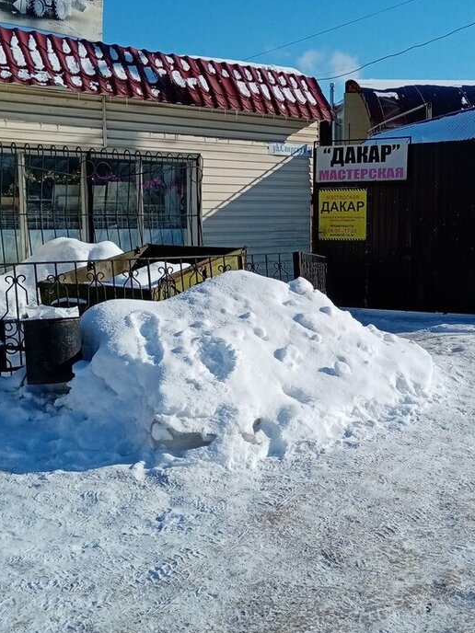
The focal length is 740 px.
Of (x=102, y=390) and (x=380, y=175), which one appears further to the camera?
(x=380, y=175)

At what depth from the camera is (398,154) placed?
11.3 metres

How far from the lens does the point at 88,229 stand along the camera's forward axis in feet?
37.7

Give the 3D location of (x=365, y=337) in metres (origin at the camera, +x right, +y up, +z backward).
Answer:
(1.17, -0.19, -6.70)

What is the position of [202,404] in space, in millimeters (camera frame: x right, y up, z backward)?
(-245, -611, -5219)

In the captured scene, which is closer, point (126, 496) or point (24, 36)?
point (126, 496)

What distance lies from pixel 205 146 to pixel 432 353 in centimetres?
616

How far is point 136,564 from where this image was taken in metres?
3.72

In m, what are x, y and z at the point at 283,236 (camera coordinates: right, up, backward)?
(0.84, 1.47, -13.64)

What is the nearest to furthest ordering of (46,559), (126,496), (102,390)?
(46,559)
(126,496)
(102,390)

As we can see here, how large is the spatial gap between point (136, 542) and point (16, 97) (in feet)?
27.4

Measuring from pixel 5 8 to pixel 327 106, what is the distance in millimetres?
6110

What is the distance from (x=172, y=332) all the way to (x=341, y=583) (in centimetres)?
282

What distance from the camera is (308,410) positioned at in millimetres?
5542

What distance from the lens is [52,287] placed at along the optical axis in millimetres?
8228

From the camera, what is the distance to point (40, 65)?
10.7 m

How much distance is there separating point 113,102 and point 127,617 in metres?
9.55

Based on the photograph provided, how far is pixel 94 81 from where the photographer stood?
11069 mm

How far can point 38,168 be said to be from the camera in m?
11.0

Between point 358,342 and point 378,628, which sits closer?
point 378,628

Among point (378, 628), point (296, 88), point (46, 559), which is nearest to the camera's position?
point (378, 628)

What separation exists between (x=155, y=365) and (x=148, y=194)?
23.2ft

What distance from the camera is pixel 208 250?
31.7 ft
